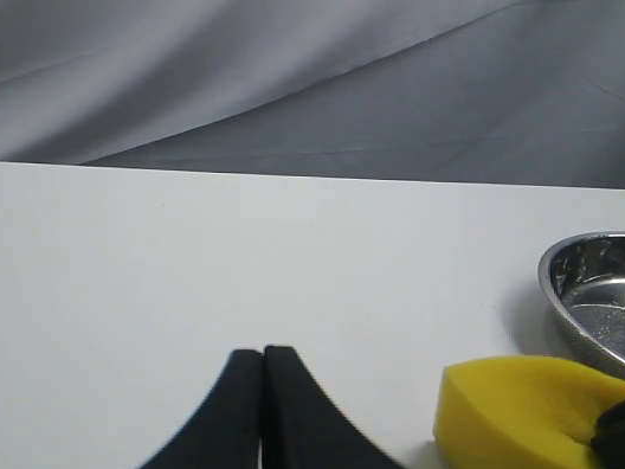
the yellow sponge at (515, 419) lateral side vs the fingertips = right
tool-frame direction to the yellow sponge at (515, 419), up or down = down
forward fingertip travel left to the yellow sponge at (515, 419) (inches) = 4.6
